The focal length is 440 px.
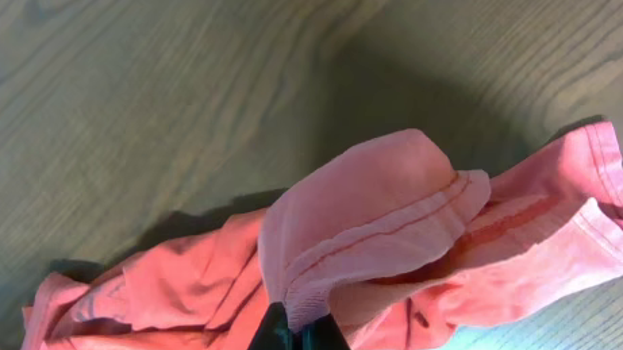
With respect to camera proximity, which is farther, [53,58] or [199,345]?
[53,58]

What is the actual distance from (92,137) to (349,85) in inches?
10.62

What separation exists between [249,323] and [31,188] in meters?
0.282

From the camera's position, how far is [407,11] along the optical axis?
1.280 feet

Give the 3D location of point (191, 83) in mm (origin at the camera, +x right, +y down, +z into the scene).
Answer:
(-119, -91, 427)

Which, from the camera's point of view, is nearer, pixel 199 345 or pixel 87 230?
pixel 199 345

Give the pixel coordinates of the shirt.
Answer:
[365, 225]

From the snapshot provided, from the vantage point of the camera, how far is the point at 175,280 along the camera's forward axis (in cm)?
40.9

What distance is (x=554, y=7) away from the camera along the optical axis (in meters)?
0.369

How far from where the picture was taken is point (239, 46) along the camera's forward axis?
41.8 centimetres

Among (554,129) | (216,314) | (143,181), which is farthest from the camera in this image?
(143,181)

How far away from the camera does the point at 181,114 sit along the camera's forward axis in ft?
1.407

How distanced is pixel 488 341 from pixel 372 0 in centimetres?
31.4

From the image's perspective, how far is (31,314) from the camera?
17.42 inches

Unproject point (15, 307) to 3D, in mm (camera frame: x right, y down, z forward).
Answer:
(-324, 145, 463)

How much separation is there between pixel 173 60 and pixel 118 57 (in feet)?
0.206

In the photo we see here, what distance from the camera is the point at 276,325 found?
7.9 cm

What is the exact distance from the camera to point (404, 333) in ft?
1.084
